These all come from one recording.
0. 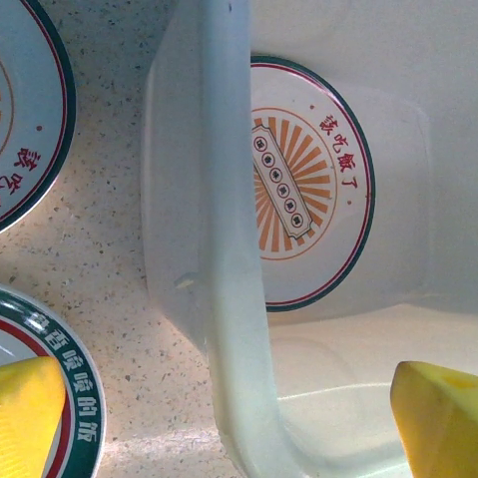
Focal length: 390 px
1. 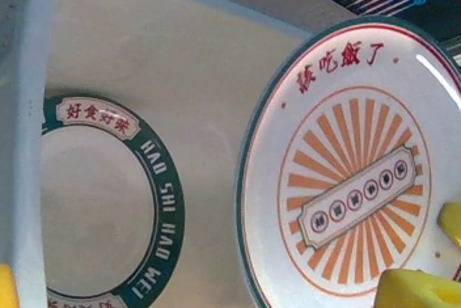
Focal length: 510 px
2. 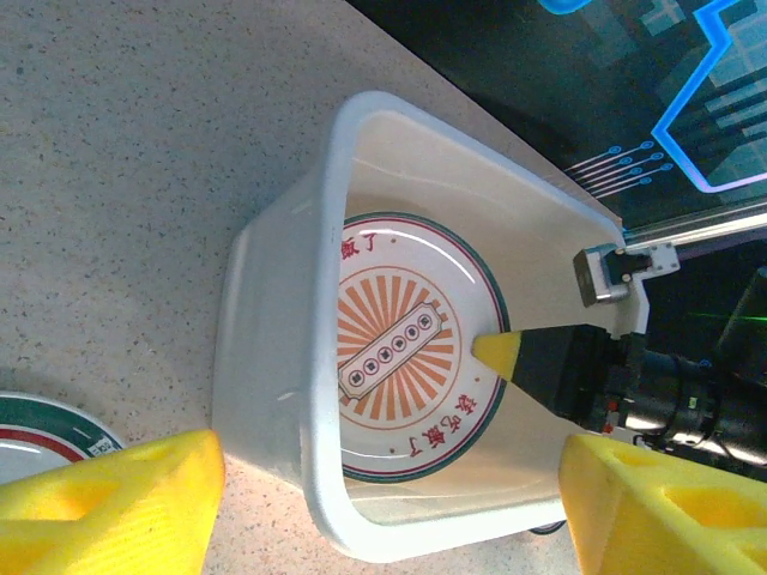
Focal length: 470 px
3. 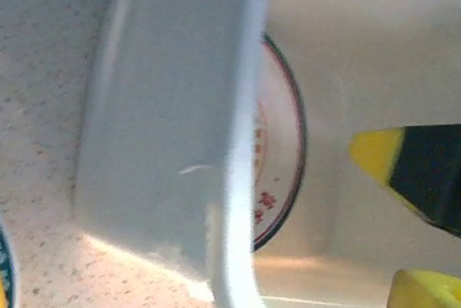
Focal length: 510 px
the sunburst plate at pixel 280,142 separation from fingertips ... 33.4 cm.
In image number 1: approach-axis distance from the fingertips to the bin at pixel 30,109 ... 12.8 cm.
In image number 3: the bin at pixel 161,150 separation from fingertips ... 14.9 cm.
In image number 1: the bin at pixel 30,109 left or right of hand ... Left.
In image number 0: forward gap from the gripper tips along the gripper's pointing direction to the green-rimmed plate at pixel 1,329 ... 10.2 cm.
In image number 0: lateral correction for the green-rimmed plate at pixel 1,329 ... Left: 12.8 cm.
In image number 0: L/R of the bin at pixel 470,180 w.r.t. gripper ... Right.
